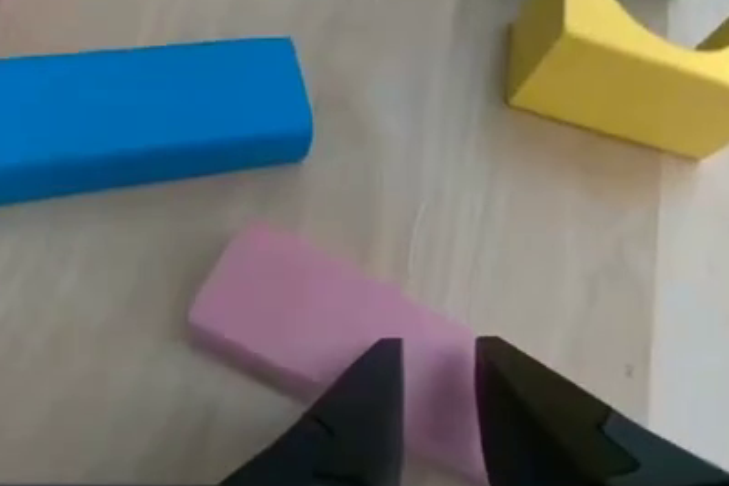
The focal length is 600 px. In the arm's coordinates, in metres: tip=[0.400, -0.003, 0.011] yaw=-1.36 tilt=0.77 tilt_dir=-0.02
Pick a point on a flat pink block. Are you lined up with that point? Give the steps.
Flat pink block: at (316, 335)
Where the gripper would land if it went straight down: (414, 372)
Error right in the image ≈ -0.020 m
Error up in the image ≈ 0.006 m
Image right, in the arm's axes = (cos(yaw), sin(yaw)) = (cos(-1.36), sin(-1.36)) = (0.209, -0.978)
Image up, in the arm's axes = (-sin(yaw), cos(yaw)) = (0.978, 0.209)
Move = error right × image right + error up × image up = -0.020 × (0.209, -0.978) + 0.006 × (0.978, 0.209) = (0.002, 0.021) m
Target = tip + move = (0.400, -0.003) + (0.002, 0.021) = (0.402, 0.018) m
Distance to move = √(0.002² + 0.021²) = 0.021 m
Lined up (within 0.02 m)? 0.021 ≥ 0.02, so no
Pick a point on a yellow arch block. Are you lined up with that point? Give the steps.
Yellow arch block: at (645, 55)
Where the gripper would land if it went straight down: (414, 372)
Error right in the image ≈ 0.049 m
Error up in the image ≈ 0.069 m
Image right, in the arm's axes = (cos(yaw), sin(yaw)) = (cos(-1.36), sin(-1.36)) = (0.209, -0.978)
Image up, in the arm's axes = (-sin(yaw), cos(yaw)) = (0.978, 0.209)
Move = error right × image right + error up × image up = 0.049 × (0.209, -0.978) + 0.069 × (0.978, 0.209) = (0.078, -0.034) m
Target = tip + move = (0.400, -0.003) + (0.078, -0.034) = (0.478, -0.037) m
Distance to move = √(0.078² + (-0.034)²) = 0.085 m
Lined up (within 0.02 m)? 0.085 ≥ 0.02, so no
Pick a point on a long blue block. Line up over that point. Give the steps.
Long blue block: at (101, 117)
Where the gripper would land if it went straight down: (414, 372)
Error right in the image ≈ -0.064 m
Error up in the image ≈ 0.043 m
Image right, in the arm's axes = (cos(yaw), sin(yaw)) = (cos(-1.36), sin(-1.36)) = (0.209, -0.978)
Image up, in the arm's axes = (-sin(yaw), cos(yaw)) = (0.978, 0.209)
Move = error right × image right + error up × image up = -0.064 × (0.209, -0.978) + 0.043 × (0.978, 0.209) = (0.029, 0.072) m
Target = tip + move = (0.400, -0.003) + (0.029, 0.072) = (0.429, 0.069) m
Distance to move = √(0.029² + 0.072²) = 0.078 m
Already lined up (within 0.02 m)? 0.078 ≥ 0.02, so no
